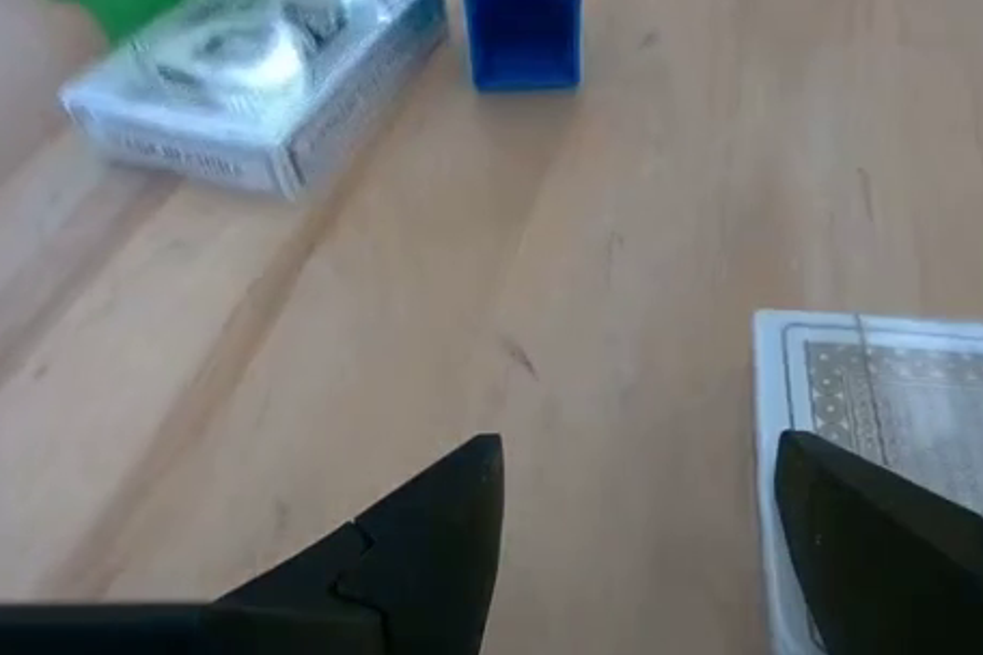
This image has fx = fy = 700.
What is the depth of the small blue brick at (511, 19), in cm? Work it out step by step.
True size ≈ 3.2 cm
Endpoints: (466, 19), (580, 19)
Size in pixels = 580 - 466 = 114 px
Distance = focal length × true size / size in pixels = 700 × 3.2 / 114 = 19.6 cm
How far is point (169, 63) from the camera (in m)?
0.176
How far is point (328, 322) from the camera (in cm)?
15.0
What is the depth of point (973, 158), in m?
0.181
